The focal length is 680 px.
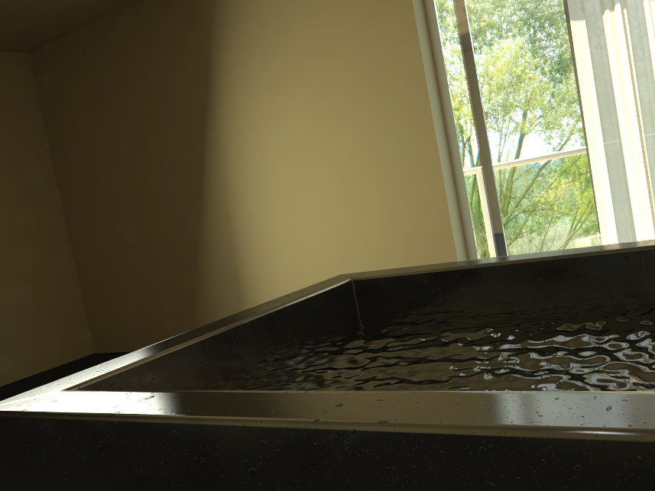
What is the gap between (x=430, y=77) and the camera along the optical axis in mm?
4002

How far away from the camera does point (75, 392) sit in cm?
104

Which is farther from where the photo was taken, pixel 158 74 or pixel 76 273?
pixel 76 273

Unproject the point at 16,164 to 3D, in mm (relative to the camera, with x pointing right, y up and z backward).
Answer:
(-2571, 669, -5657)

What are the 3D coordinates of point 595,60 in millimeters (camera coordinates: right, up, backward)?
(1350, 933, -3406)

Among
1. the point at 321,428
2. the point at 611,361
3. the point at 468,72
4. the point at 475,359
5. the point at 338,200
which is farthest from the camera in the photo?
the point at 338,200

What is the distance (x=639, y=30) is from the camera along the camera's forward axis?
10.7 feet

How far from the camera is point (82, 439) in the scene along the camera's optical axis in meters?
0.91

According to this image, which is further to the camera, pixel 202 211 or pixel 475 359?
pixel 202 211

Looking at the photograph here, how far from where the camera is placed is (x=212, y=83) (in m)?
4.82

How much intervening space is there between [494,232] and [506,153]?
1.54 feet

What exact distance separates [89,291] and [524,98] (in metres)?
4.02

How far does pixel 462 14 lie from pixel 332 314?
111 inches

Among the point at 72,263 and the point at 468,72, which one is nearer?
the point at 468,72

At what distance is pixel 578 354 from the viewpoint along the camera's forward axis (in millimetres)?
1119

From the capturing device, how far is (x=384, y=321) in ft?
5.64

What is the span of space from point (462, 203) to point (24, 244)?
12.0 ft

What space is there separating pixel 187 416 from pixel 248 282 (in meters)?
4.17

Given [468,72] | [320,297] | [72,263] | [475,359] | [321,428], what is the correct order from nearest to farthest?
[321,428], [475,359], [320,297], [468,72], [72,263]

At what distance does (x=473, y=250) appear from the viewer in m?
4.12

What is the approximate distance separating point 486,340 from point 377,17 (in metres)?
3.13

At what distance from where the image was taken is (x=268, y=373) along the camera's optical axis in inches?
55.4

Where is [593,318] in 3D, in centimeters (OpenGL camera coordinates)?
(52, -14, -133)
